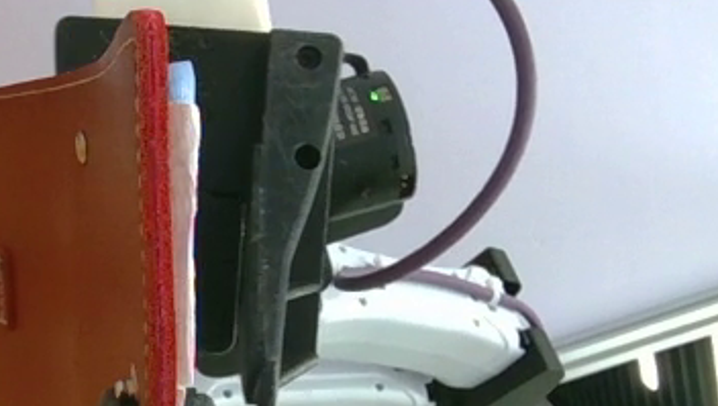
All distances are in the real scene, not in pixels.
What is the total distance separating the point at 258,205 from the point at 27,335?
87 millimetres

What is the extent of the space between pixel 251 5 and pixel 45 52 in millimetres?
487

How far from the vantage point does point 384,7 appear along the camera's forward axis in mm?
770

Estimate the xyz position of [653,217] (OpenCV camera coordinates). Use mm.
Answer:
(263, 17, 885)

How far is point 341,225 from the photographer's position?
0.387 meters

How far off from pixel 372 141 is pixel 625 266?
589 millimetres

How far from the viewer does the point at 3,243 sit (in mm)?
171

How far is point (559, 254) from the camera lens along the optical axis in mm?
875

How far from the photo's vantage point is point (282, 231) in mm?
238

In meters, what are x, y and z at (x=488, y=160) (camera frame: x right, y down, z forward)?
(0.108, -0.035, 0.830)

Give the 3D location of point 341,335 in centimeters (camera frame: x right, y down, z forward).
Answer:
(-1.1, 7.1, 47.7)

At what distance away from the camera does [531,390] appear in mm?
554

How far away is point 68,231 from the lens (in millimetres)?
154

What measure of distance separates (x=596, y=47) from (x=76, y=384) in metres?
0.729

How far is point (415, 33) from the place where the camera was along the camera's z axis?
78.3cm

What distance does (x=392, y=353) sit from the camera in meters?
0.510

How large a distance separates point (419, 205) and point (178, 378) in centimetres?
70.6
